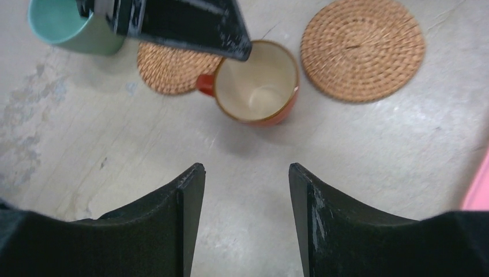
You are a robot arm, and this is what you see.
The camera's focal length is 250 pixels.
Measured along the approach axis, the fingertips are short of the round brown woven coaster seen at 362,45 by 4.6 inches.
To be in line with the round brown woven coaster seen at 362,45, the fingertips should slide 3.9 inches right.
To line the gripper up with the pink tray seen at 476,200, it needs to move 6.3 inches right.
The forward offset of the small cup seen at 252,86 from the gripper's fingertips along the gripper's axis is 3.8 inches.
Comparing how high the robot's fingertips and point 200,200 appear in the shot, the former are higher.
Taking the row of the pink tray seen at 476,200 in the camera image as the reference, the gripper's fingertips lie above it.
